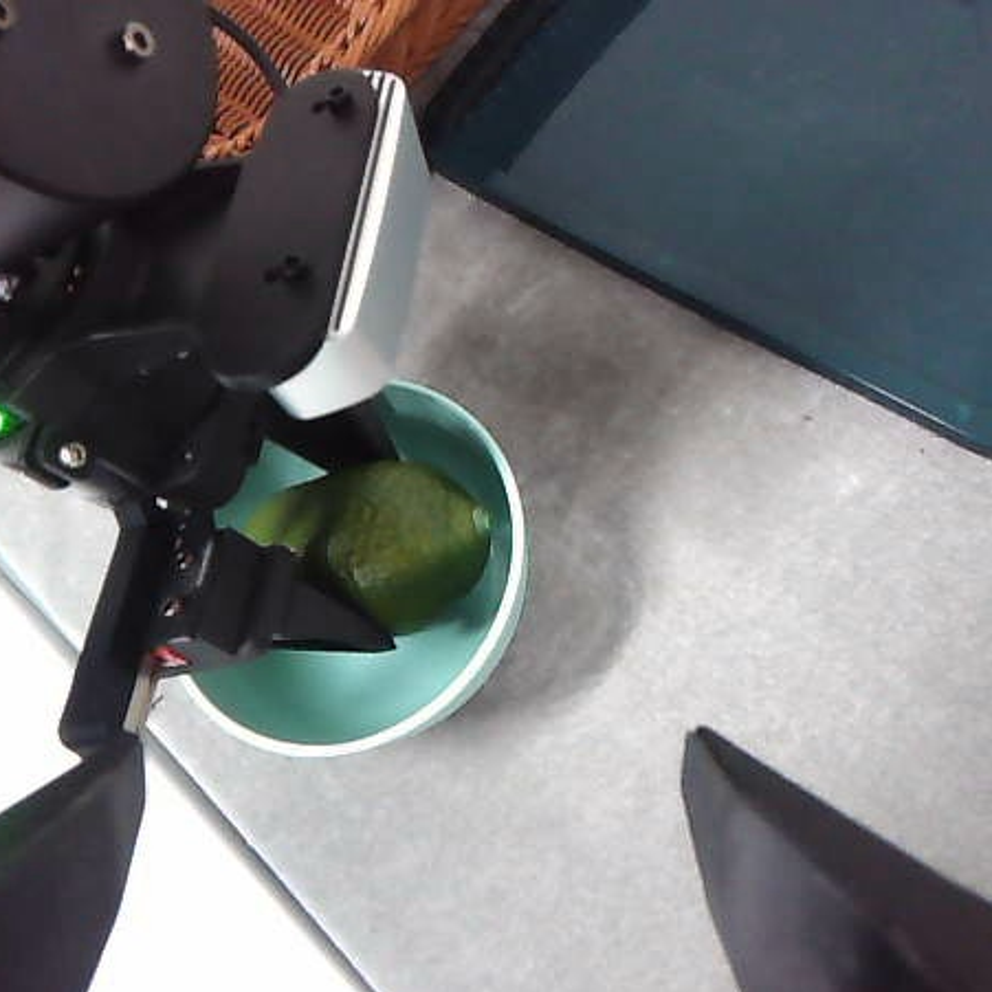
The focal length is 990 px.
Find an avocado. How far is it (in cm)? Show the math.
Location: (392, 539)
Endpoints: (309, 482), (472, 590)
Span in pixels = √((472 - 309)² + (590 - 482)²) = 196 px
Real span ≈ 5.8 cm
Depth = focal length · real span / span in pixels = 990 · 5.8 / 196 = 29.3 cm
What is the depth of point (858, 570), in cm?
29.8
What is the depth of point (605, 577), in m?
0.325
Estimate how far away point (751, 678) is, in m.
0.299
